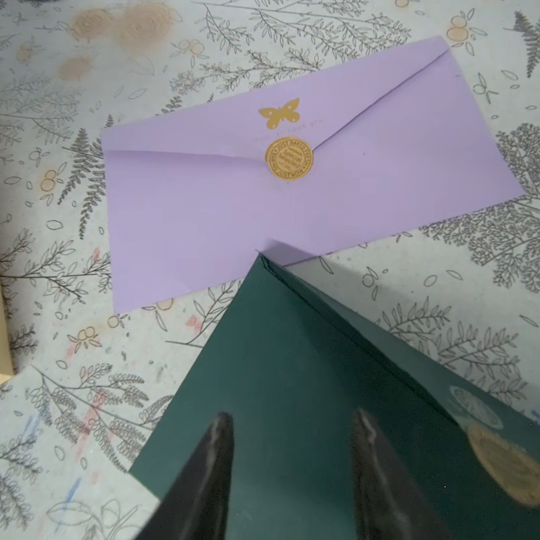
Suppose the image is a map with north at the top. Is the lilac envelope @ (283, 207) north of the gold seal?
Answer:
yes
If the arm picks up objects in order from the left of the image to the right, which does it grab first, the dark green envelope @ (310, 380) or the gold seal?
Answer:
the dark green envelope
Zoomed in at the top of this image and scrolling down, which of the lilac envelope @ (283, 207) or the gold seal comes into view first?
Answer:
the lilac envelope
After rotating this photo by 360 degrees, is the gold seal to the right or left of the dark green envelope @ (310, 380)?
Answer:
right
